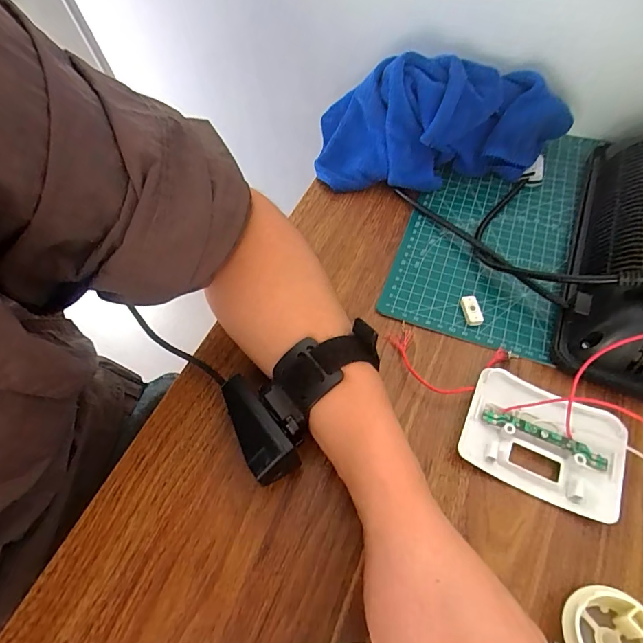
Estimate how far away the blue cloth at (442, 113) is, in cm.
40.0
